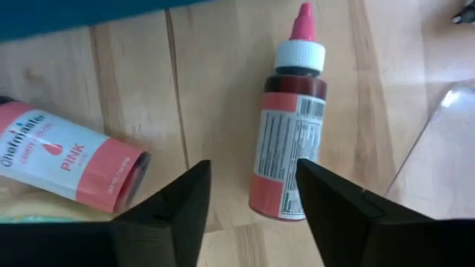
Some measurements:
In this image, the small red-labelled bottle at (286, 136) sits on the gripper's right.
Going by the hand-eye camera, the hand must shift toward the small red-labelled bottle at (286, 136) up.
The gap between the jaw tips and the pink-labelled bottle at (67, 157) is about 0.086 m.
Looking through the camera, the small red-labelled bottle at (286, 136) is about 0.122 m away.
